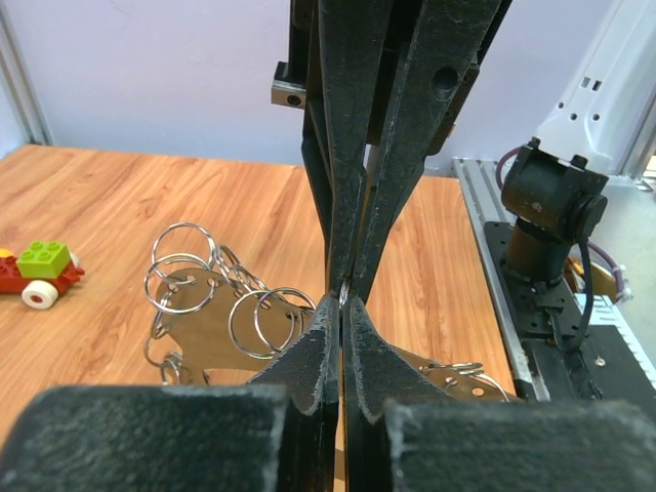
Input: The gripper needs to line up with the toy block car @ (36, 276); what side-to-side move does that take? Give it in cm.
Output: 29.6 cm left.
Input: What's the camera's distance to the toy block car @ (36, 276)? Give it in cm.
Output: 41.9 cm.
